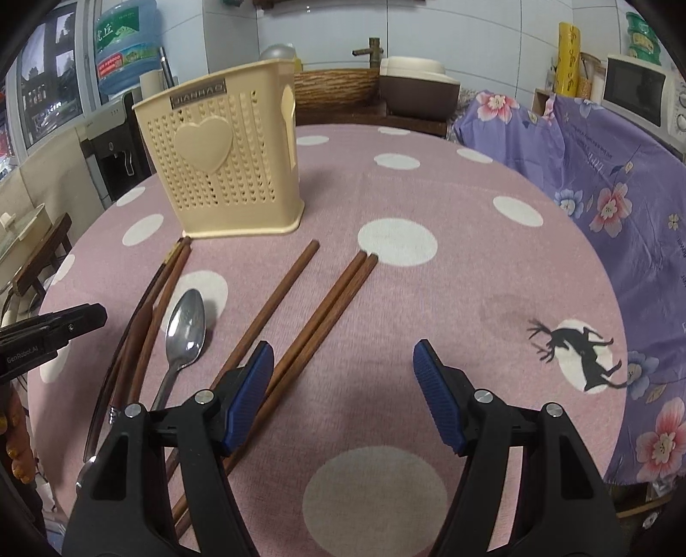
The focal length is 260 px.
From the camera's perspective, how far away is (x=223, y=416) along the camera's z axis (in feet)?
0.222

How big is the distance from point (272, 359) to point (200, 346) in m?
0.071

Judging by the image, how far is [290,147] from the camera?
0.211 meters

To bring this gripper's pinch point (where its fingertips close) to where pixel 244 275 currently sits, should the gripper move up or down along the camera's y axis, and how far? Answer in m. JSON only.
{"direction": "up", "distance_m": 0.038}

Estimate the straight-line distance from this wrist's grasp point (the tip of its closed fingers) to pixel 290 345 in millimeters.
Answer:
46

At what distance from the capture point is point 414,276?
0.198m

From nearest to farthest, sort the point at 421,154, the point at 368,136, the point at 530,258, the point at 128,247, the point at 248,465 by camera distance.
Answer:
the point at 248,465 < the point at 530,258 < the point at 128,247 < the point at 421,154 < the point at 368,136

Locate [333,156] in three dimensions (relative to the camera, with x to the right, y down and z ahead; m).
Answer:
(-0.017, -0.190, 0.387)

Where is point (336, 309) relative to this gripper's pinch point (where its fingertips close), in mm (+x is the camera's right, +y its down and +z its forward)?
(-6, -15, 43)

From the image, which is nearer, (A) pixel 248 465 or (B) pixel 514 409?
(B) pixel 514 409

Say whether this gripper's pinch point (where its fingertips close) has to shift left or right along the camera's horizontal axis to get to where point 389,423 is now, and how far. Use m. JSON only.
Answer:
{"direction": "right", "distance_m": 0.023}

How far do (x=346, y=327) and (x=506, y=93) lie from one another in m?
1.279

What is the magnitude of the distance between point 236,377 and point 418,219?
22.3cm

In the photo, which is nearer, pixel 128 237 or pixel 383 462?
pixel 383 462

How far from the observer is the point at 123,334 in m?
0.154

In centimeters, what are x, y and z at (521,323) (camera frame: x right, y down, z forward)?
(13.0, 3.4, 16.0)

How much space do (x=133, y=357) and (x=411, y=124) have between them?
779 mm

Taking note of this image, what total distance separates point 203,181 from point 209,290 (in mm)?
98

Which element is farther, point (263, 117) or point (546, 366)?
point (263, 117)

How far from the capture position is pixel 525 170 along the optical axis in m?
0.555

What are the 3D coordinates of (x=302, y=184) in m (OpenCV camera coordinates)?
(-0.052, -0.116, 0.317)

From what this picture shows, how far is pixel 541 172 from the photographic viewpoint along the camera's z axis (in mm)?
551

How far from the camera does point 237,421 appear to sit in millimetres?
69

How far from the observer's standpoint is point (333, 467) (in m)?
0.106

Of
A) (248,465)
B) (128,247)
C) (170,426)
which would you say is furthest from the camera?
(128,247)

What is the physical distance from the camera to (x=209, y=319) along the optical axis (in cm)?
17.3

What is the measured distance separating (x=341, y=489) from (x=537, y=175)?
0.807m
